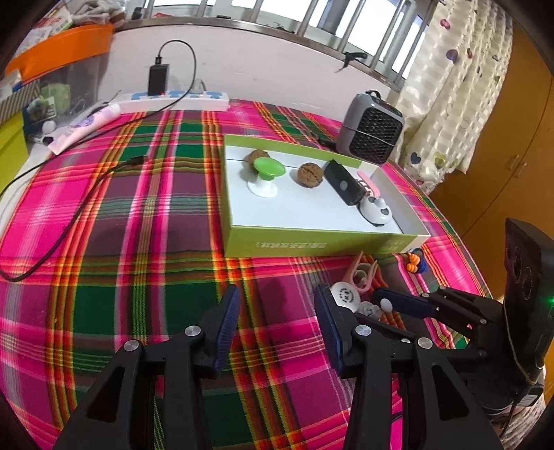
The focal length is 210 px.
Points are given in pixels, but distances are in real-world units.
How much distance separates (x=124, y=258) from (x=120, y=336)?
2.36 inches

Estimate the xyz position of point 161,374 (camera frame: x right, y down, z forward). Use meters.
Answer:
(-0.046, 0.055, 0.062)

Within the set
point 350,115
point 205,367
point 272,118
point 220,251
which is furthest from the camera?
point 272,118

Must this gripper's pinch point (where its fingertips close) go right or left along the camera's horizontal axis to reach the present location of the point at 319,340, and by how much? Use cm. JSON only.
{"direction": "right", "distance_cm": 3.1}

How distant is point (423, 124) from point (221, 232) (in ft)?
2.741

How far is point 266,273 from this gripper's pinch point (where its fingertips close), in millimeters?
33

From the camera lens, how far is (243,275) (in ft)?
0.509

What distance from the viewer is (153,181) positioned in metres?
0.190

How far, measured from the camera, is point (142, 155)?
0.691ft

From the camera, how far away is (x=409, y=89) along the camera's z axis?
506 mm

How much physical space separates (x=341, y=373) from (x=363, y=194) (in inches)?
8.87

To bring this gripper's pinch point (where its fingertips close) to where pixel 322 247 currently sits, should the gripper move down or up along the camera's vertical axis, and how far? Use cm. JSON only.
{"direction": "up", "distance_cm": 2.5}

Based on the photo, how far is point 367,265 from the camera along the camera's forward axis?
18.0 cm

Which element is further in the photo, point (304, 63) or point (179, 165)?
point (304, 63)

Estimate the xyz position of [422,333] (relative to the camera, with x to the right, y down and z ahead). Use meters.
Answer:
(0.149, 0.100, 0.163)

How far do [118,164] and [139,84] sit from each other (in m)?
0.389

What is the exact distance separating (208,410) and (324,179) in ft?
0.928

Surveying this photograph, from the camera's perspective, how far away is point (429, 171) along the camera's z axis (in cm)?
69.3

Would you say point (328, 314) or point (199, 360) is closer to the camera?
point (199, 360)

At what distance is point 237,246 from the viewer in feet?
0.492

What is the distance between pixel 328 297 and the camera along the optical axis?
10.2cm

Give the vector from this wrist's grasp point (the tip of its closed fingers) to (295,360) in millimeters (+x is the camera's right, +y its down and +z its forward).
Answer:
(13, 48, -6)

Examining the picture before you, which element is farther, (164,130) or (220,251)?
(164,130)

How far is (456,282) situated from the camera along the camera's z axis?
236 millimetres

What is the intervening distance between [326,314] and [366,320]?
0.059 meters

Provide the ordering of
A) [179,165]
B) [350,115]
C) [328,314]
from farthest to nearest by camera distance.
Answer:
[350,115], [179,165], [328,314]

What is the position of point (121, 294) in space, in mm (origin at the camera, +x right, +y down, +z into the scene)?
(-108, 41, 114)
